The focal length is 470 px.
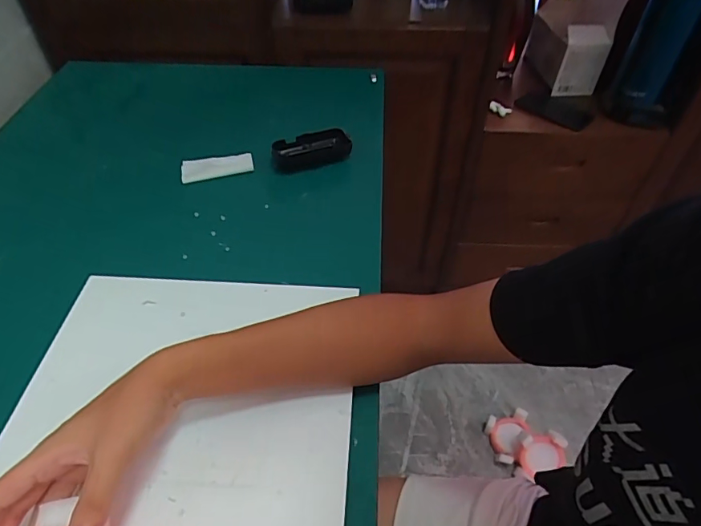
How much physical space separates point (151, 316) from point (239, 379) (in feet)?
0.531

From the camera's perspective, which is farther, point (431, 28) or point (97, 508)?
point (431, 28)

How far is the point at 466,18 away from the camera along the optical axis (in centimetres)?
96.9

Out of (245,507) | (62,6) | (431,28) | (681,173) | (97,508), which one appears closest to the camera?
(97,508)

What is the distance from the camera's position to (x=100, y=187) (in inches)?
24.55

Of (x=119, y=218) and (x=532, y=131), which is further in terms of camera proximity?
(x=532, y=131)

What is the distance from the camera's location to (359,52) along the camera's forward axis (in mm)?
892

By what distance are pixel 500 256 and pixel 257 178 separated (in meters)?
0.812

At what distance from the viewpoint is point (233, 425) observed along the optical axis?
0.410m

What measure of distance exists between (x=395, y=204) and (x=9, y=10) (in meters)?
0.886

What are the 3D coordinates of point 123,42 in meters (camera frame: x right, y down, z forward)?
(-0.475, -0.462, 0.989)

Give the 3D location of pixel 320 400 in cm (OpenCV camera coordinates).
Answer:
(-2.7, 12.4, 42.6)

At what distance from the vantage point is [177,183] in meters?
0.661

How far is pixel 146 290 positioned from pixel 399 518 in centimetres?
37.1

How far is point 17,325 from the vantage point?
51.2 centimetres

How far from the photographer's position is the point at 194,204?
62.8 centimetres

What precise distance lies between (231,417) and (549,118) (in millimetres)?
956

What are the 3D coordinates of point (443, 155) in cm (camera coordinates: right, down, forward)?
(21.0, -24.4, 107.1)

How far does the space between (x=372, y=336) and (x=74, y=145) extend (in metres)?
0.561

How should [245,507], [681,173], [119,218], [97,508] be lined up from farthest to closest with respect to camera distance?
[681,173] → [119,218] → [245,507] → [97,508]

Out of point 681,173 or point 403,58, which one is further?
point 681,173

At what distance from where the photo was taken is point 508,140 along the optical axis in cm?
100.9

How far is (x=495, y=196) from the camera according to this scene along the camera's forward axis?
1.139 m
